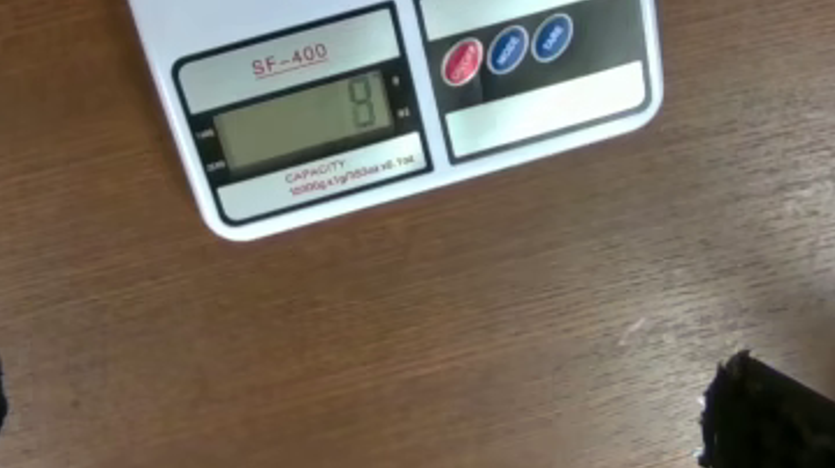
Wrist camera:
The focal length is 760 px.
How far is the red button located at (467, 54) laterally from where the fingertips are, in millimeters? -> 31 millimeters to the right.
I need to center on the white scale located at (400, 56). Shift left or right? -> Right.
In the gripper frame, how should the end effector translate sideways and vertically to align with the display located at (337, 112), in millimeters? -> 9 millimeters to the left, 25 millimeters down.
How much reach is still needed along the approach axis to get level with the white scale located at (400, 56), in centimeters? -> 14.2 centimeters.
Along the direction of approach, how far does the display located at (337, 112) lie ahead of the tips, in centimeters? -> 13.7 centimeters.
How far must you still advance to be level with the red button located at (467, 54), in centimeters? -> 14.5 centimeters.
